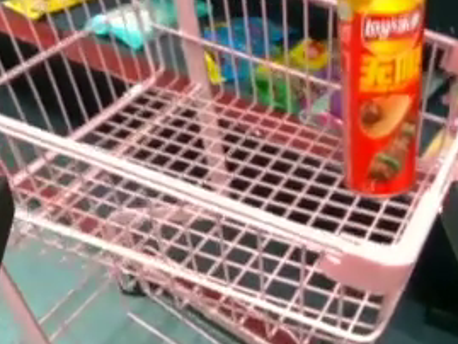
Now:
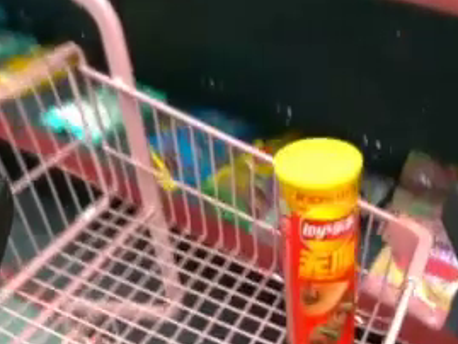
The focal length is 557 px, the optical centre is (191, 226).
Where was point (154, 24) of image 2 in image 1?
out of view
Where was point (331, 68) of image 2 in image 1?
out of view
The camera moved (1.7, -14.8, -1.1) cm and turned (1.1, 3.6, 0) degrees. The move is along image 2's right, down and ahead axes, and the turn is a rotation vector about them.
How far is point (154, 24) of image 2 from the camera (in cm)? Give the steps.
Match in image 1: out of view, so can't triangulate
Depth ≈ 105.7 cm
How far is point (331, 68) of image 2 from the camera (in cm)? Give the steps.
Match in image 1: out of view, so can't triangulate
Depth ≈ 91.2 cm
